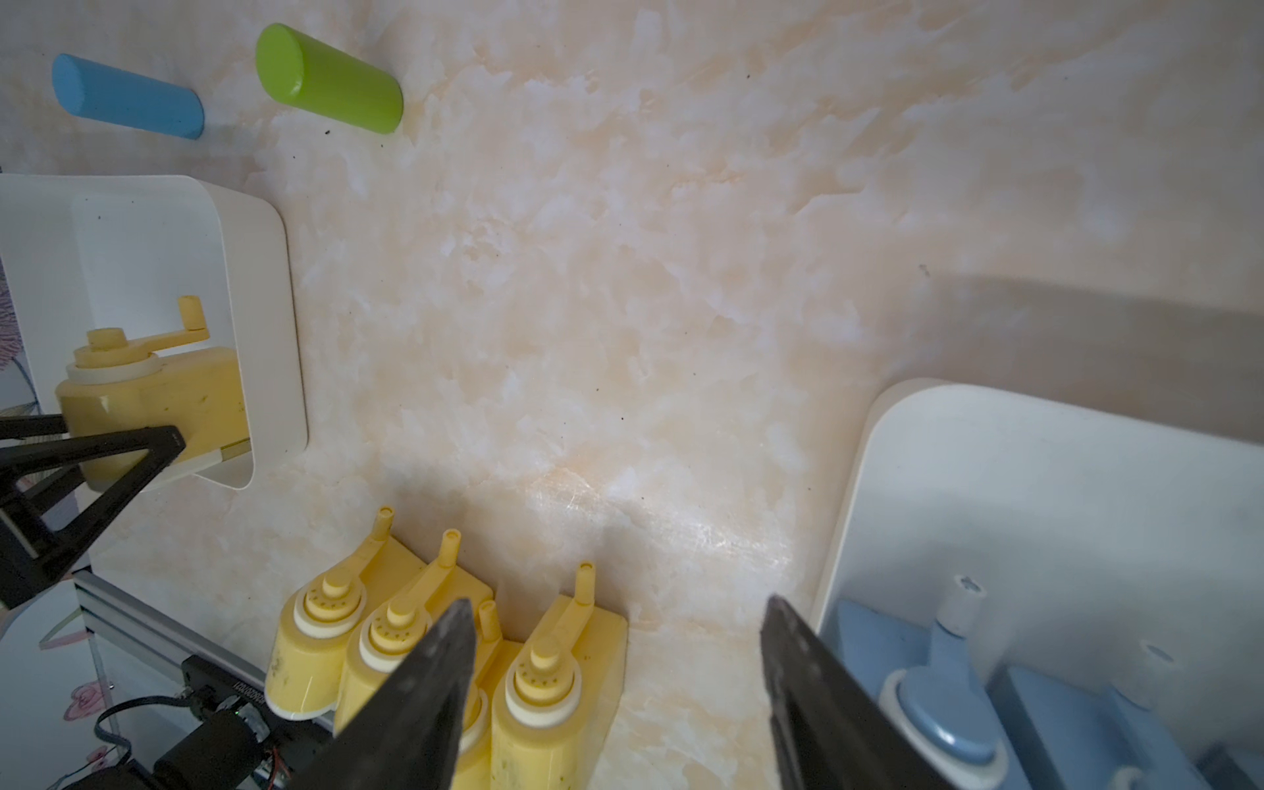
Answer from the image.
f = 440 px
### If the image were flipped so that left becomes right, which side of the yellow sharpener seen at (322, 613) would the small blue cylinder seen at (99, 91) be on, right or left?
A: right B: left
A

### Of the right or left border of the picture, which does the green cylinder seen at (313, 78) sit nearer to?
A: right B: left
B

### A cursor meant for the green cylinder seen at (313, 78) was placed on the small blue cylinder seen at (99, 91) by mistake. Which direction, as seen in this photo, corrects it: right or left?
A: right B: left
A

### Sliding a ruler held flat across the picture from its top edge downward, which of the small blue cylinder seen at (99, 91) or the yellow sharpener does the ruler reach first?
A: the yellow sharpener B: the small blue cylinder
B

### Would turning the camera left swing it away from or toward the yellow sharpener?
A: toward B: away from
A

